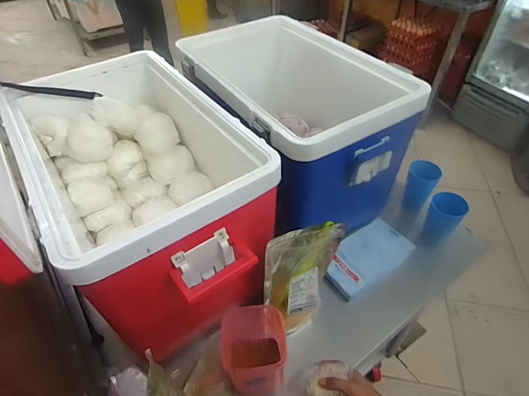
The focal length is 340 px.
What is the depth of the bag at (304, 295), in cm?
62.7
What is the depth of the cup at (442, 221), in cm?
78.7
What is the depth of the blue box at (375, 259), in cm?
76.7
